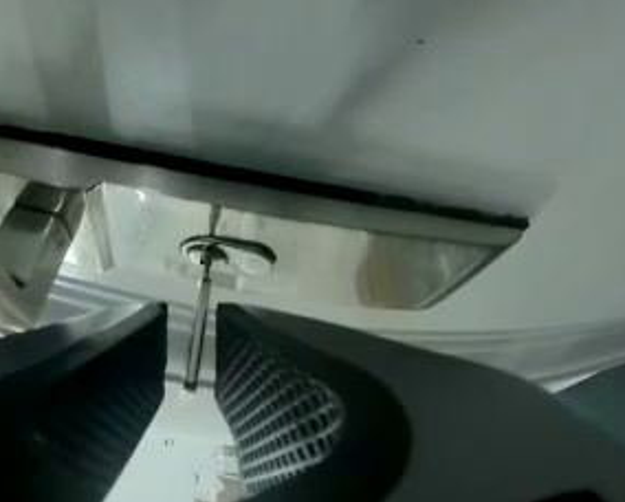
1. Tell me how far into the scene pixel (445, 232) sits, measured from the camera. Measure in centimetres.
13.7
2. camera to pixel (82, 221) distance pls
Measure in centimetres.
10.5
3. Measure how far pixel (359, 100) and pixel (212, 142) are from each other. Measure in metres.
0.047
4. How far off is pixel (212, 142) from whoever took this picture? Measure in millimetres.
97
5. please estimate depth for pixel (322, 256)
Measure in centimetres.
13.8
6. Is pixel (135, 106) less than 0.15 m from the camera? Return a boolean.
true
